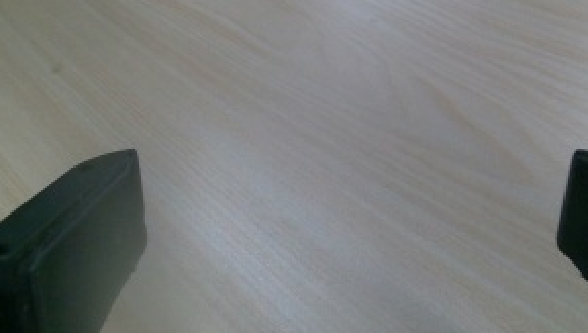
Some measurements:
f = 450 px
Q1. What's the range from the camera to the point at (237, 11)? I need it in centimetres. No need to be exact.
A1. 24 cm

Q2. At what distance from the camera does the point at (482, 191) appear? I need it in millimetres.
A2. 165 mm

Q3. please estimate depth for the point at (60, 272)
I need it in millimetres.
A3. 66 mm

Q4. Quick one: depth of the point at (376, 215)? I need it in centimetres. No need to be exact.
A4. 16 cm

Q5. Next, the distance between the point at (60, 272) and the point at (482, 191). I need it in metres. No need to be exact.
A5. 0.14 m

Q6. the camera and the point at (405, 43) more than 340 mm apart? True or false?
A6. false

